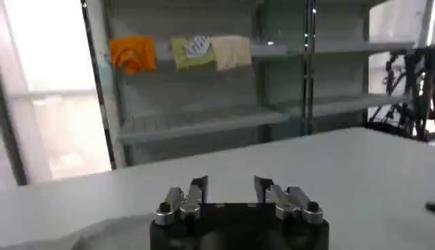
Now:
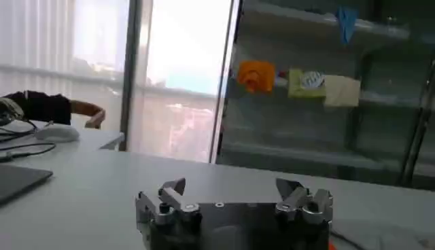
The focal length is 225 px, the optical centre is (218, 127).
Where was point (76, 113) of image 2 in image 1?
out of view
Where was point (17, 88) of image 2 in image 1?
out of view
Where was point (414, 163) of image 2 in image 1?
[311, 106]
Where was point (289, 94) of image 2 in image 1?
[178, 67]
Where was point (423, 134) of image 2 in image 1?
[312, 77]
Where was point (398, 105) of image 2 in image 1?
[289, 53]
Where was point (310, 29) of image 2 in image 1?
out of view
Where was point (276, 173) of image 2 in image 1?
[139, 168]
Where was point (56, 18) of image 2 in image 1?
out of view
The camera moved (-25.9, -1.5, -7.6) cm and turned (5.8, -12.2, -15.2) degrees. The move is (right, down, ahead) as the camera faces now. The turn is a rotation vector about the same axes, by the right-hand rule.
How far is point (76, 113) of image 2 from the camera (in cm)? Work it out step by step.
Same point in image 1: out of view, so can't triangulate
Depth ≈ 157.6 cm
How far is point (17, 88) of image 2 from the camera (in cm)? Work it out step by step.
Same point in image 1: out of view, so can't triangulate
Depth ≈ 169.3 cm
